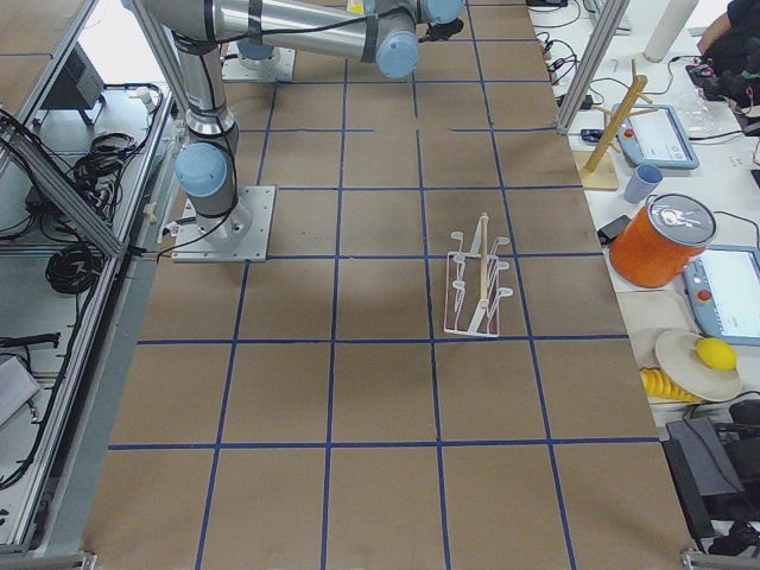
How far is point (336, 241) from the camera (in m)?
1.21
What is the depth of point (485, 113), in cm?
145.3
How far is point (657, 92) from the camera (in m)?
1.63
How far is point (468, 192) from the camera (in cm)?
129.2
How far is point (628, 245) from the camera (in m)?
1.15
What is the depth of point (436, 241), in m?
1.20
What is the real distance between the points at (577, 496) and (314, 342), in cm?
65.2
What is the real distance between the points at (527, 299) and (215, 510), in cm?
85.2
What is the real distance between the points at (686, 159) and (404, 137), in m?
0.90
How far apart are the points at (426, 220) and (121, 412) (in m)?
0.89
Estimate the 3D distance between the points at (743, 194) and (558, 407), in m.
1.01
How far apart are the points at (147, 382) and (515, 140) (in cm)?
124.5
